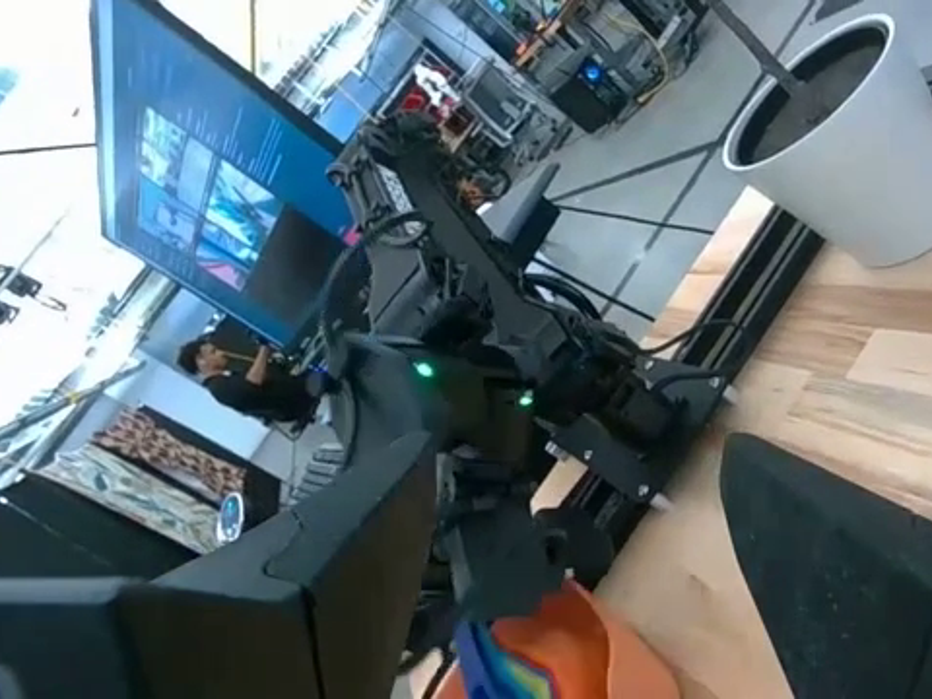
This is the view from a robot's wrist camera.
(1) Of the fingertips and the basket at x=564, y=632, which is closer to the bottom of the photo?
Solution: The basket at x=564, y=632.
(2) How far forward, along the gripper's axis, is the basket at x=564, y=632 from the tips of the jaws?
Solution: Approximately 0.240 m.
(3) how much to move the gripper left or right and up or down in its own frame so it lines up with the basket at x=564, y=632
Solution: Right 0.015 m and down 0.273 m.
